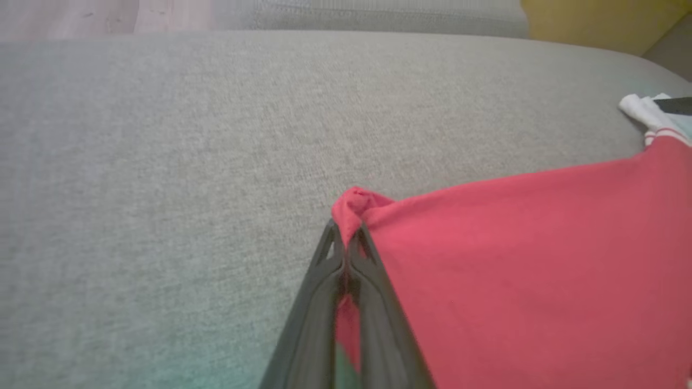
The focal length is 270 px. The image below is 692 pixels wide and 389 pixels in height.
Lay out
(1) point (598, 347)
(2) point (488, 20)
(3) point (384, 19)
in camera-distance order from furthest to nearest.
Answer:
(2) point (488, 20)
(3) point (384, 19)
(1) point (598, 347)

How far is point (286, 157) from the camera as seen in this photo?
0.129 meters

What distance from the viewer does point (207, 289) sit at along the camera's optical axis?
0.305ft

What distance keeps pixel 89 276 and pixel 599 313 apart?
0.195 m

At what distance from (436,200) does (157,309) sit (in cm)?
11.9

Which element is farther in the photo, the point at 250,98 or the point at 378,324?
the point at 250,98

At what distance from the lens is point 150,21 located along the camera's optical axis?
2.693ft

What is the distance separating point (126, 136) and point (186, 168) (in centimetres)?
3.9

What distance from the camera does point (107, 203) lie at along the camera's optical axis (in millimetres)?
104

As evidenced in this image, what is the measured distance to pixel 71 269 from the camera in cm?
8.9

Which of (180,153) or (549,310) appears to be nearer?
(549,310)

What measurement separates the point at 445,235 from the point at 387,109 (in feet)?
0.286

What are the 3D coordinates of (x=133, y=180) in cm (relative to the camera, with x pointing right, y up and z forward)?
(-9.1, 1.1, 11.1)

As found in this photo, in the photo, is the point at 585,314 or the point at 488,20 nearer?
the point at 585,314

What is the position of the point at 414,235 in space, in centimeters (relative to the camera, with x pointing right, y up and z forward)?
(3.0, -1.3, 11.4)

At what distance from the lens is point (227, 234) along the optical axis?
4.10 inches

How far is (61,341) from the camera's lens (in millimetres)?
78

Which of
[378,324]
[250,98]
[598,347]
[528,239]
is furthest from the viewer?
[250,98]

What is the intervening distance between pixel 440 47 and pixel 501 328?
23.5 centimetres

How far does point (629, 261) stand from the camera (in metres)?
0.117

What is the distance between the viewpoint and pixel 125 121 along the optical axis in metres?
0.129

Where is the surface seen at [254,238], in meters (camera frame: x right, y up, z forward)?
(-0.036, -0.013, 0.105)

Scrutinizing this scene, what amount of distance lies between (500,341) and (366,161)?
0.310ft
